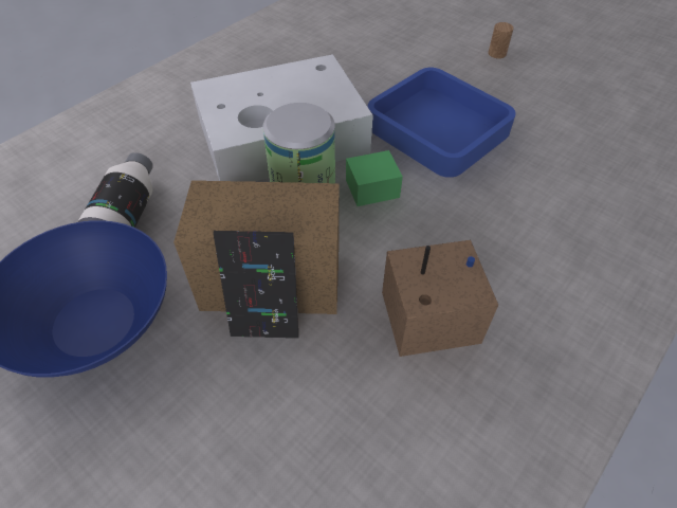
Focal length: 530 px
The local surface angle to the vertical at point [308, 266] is 0 deg.
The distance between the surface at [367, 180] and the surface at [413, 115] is 7.0in.
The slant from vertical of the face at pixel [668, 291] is 90 deg.
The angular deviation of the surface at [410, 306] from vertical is 89 deg.
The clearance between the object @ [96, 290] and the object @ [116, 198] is 0.3in.
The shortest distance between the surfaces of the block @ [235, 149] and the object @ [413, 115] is 0.6in.
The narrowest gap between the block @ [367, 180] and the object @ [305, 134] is 0.8in.
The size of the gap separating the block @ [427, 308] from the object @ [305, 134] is 4.9in.
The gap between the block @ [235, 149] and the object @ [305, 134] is 0.4in.
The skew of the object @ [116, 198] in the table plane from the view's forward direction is 7 deg.
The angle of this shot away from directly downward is 39 deg.
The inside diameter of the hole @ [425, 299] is 0.4in.
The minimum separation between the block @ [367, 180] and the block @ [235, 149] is 1.4in.
